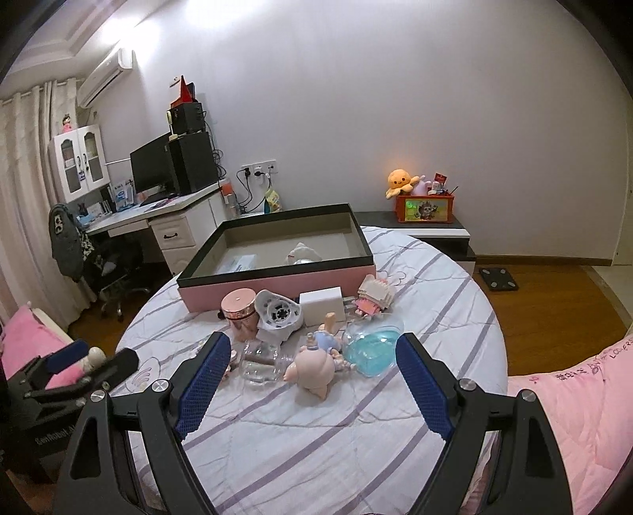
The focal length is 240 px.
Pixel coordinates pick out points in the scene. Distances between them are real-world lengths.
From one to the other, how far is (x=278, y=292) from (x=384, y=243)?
22.2cm

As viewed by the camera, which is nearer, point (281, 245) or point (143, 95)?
point (281, 245)

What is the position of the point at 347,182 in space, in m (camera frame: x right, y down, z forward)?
(0.225, -0.553, 1.437)

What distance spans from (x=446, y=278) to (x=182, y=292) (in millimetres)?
390

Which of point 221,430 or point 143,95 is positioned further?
point 143,95

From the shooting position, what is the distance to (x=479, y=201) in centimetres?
129.1

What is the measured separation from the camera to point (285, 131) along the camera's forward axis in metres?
1.327

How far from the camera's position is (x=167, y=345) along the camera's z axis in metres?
0.281

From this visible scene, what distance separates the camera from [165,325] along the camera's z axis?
31.8cm

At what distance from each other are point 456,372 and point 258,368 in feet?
0.668

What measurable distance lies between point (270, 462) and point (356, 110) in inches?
60.34

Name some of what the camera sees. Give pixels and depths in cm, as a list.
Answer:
- dome [374,345]: 24.8 cm
- white cloth [396,436]: 15.7 cm
- jar [239,311]: 26.1 cm
- pink box [277,283]: 31.7 cm

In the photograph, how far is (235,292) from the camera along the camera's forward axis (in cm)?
29.0

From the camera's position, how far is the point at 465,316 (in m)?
0.253

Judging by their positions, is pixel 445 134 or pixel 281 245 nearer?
pixel 281 245

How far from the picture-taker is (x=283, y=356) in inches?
9.80

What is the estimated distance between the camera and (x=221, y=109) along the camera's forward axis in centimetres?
128.8

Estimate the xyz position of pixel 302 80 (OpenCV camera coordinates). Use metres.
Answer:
(-0.058, -1.143, 1.127)
